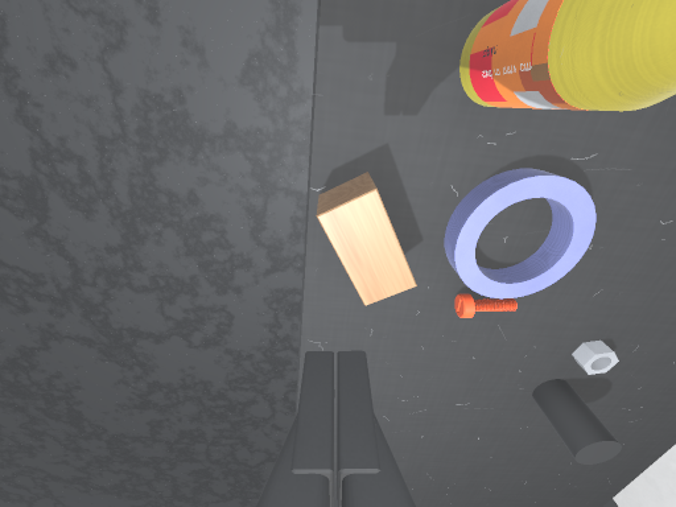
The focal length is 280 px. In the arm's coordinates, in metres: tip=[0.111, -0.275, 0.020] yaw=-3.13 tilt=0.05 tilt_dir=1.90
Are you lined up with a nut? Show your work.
Nut: at (592, 353)
Spot straight below the gripper: (332, 229)
Offset right in the picture ≈ 0.274 m
Offset up in the picture ≈ -0.161 m
Picture right, in the arm's axes = (cos(yaw), sin(yaw)) = (cos(-3.13), sin(-3.13)) = (-1.000, -0.012)
Picture up, in the arm's axes = (-sin(yaw), cos(yaw)) = (0.012, -1.000)
Move = offset right · picture right + offset up · picture up = 0.274 · (-1.000, -0.012) + (-0.161) · (0.012, -1.000) = (-0.276, 0.158) m
Goal = tip + move = (0.111, -0.275) + (-0.276, 0.158) = (-0.165, -0.117) m
Distance to move = √((-0.276)² + 0.158²) = 0.318 m
Lined up (within 0.02 m)? 0.318 ≥ 0.02, so no
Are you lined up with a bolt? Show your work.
Bolt: at (470, 305)
Spot straight below the gripper: (332, 229)
Offset right in the picture ≈ 0.125 m
Offset up in the picture ≈ -0.089 m
Picture right, in the arm's axes = (cos(yaw), sin(yaw)) = (cos(-3.13), sin(-3.13)) = (-1.000, -0.012)
Picture up, in the arm's axes = (-sin(yaw), cos(yaw)) = (0.012, -1.000)
Move = offset right · picture right + offset up · picture up = 0.125 · (-1.000, -0.012) + (-0.089) · (0.012, -1.000) = (-0.126, 0.087) m
Goal = tip + move = (0.111, -0.275) + (-0.126, 0.087) = (-0.015, -0.188) m
Distance to move = √((-0.126)² + 0.087²) = 0.153 m
Lined up (within 0.02 m)? 0.153 ≥ 0.02, so no
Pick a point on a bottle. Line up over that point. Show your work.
Bottle: at (572, 54)
Spot straight below the gripper: (332, 229)
Offset right in the picture ≈ 0.087 m
Offset up in the picture ≈ 0.090 m
Picture right, in the arm's axes = (cos(yaw), sin(yaw)) = (cos(-3.13), sin(-3.13)) = (-1.000, -0.012)
Picture up, in the arm's axes = (-sin(yaw), cos(yaw)) = (0.012, -1.000)
Move = offset right · picture right + offset up · picture up = 0.087 · (-1.000, -0.012) + 0.090 · (0.012, -1.000) = (-0.086, -0.091) m
Goal = tip + move = (0.111, -0.275) + (-0.086, -0.091) = (0.025, -0.366) m
Distance to move = √((-0.086)² + (-0.091)²) = 0.125 m
Lined up before moving (within 0.02 m)? 0.125 ≥ 0.02, so no
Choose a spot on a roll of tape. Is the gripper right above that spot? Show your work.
Roll of tape: at (547, 258)
Spot straight below the gripper: (332, 229)
Offset right in the picture ≈ 0.185 m
Offset up in the picture ≈ -0.044 m
Picture right, in the arm's axes = (cos(yaw), sin(yaw)) = (cos(-3.13), sin(-3.13)) = (-1.000, -0.012)
Picture up, in the arm's axes = (-sin(yaw), cos(yaw)) = (0.012, -1.000)
Move = offset right · picture right + offset up · picture up = 0.185 · (-1.000, -0.012) + (-0.044) · (0.012, -1.000) = (-0.186, 0.042) m
Goal = tip + move = (0.111, -0.275) + (-0.186, 0.042) = (-0.075, -0.233) m
Distance to move = √((-0.186)² + 0.042²) = 0.191 m
Lined up (within 0.02 m)? 0.191 ≥ 0.02, so no
